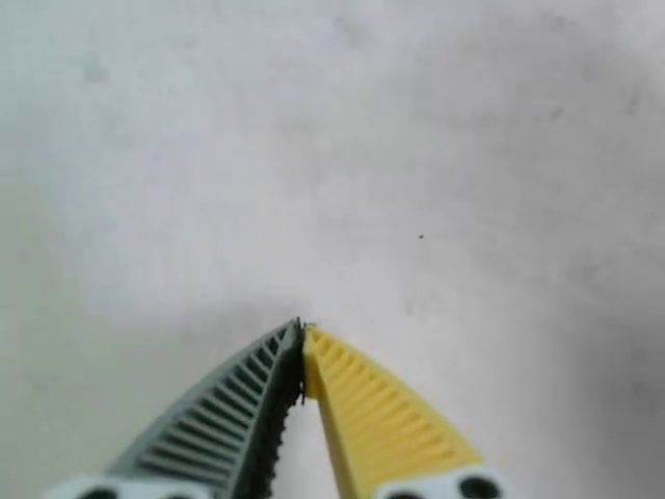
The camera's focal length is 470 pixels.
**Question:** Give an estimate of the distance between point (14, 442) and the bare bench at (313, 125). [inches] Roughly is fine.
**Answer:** 5 inches

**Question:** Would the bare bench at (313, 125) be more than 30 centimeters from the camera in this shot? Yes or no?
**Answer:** No

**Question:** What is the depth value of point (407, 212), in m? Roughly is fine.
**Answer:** 0.15 meters

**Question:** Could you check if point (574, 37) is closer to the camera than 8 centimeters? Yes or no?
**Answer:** No

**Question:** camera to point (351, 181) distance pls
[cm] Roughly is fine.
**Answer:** 15 centimeters

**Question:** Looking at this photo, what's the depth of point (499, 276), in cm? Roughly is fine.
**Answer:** 14 centimeters

